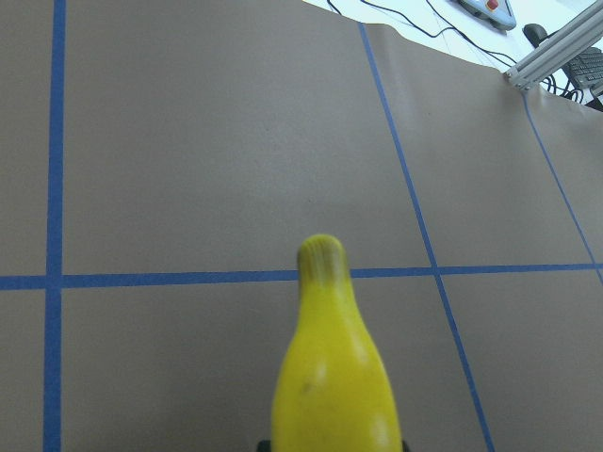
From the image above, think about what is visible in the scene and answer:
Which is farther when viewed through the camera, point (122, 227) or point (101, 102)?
point (101, 102)

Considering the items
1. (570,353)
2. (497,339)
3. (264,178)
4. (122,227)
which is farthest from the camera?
(570,353)

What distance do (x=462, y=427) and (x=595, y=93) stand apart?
54.89 inches

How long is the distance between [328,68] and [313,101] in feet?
0.238

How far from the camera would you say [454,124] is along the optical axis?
685mm

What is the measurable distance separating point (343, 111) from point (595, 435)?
1.725ft

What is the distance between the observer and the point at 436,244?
54.6 centimetres

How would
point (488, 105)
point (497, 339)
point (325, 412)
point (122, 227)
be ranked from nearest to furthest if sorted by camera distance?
point (325, 412) < point (122, 227) < point (497, 339) < point (488, 105)

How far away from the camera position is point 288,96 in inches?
20.34

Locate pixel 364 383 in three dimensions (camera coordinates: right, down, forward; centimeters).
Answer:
(2.4, 6.0, 16.7)

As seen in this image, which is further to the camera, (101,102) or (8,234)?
(101,102)

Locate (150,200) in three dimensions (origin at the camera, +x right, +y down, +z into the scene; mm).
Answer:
(-130, -24, 375)

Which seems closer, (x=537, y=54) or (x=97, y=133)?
(x=97, y=133)

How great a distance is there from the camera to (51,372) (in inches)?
11.39

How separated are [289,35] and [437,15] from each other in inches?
26.40

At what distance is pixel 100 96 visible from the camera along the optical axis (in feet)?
1.281

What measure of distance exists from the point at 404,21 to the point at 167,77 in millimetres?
716

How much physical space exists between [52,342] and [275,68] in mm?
378

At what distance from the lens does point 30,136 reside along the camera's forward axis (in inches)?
13.59

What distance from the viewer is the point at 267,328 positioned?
1.255ft

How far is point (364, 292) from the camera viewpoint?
0.455 m

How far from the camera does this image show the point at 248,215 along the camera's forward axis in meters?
0.420

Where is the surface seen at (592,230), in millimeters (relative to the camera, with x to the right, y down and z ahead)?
(524, 4, 786)
